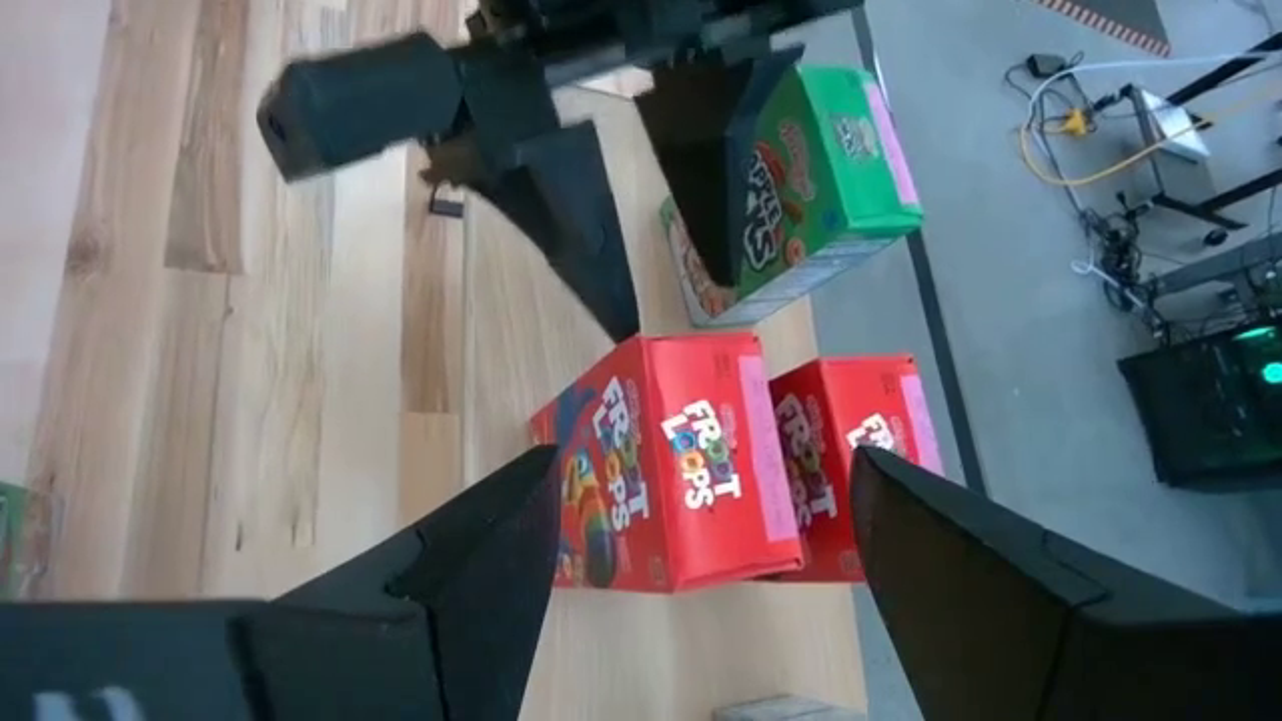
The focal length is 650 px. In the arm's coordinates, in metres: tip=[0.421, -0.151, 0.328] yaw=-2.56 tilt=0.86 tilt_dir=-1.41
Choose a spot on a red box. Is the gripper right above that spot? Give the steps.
Red box: at (848, 399)
Where the gripper would land: (426, 594)
Gap right in the picture ≈ 0.089 m
Gap up in the picture ≈ 0.047 m
Picture right, in the arm's axes = (cos(yaw), sin(yaw)) = (cos(-2.56), sin(-2.56)) = (-0.836, -0.549)
Picture up, in the arm's axes = (-sin(yaw), cos(yaw)) = (0.549, -0.836)
Move = gap right · picture right + gap up · picture up = 0.089 · (-0.836, -0.549) + 0.047 · (0.549, -0.836) = (-0.049, -0.088) m
New position = tip + move = (0.421, -0.151) + (-0.049, -0.088) = (0.372, -0.239) m
Distance to move = √((-0.049)² + (-0.088)²) = 0.101 m
Lined up (within 0.02 m)? 0.101 ≥ 0.02, so no
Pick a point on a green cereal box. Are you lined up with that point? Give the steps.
Green cereal box: at (834, 207)
Where the gripper would land: (426, 594)
Gap right in the picture ≈ 0.096 m
Gap up in the picture ≈ 0.126 m
Picture right, in the arm's axes = (cos(yaw), sin(yaw)) = (cos(-2.56), sin(-2.56)) = (-0.836, -0.549)
Picture up, in the arm's axes = (-sin(yaw), cos(yaw)) = (0.549, -0.836)
Move = gap right · picture right + gap up · picture up = 0.096 · (-0.836, -0.549) + 0.126 · (0.549, -0.836) = (-0.011, -0.158) m
New position = tip + move = (0.421, -0.151) + (-0.011, -0.158) = (0.410, -0.309) m
Distance to move = √((-0.011)² + (-0.158)²) = 0.158 m
Lined up (within 0.02 m)? 0.158 ≥ 0.02, so no
